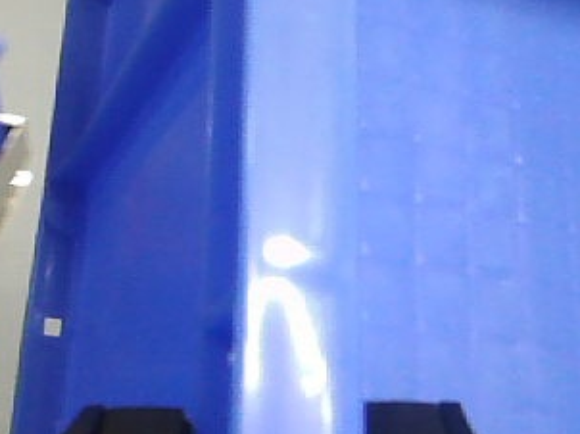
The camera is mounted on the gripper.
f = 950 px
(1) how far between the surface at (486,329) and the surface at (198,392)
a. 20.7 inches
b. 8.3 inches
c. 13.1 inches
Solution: b
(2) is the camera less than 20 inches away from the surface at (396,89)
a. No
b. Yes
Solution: b
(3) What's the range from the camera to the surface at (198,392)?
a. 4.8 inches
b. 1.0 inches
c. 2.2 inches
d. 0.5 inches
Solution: a
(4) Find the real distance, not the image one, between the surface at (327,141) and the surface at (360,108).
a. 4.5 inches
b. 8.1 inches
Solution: b
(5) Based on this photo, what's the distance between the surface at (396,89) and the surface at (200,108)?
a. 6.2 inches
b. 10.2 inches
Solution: a
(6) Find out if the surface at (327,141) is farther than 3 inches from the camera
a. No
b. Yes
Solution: b
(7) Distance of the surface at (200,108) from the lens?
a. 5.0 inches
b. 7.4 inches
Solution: b
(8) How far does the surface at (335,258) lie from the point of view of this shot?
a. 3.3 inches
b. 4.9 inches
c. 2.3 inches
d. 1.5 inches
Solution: b
